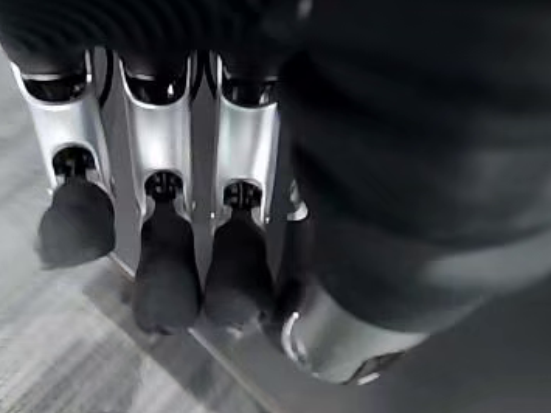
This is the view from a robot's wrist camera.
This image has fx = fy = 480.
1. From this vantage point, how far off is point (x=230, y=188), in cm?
Roughly 13.9 cm
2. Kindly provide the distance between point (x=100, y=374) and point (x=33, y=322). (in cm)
Roughly 10.2 cm
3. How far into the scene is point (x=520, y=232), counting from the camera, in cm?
Roughly 6.9 cm
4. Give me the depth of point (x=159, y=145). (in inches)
Roughly 5.3 in
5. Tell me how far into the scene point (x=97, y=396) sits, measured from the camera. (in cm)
Roughly 53.2 cm
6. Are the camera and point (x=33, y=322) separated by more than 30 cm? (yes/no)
Yes
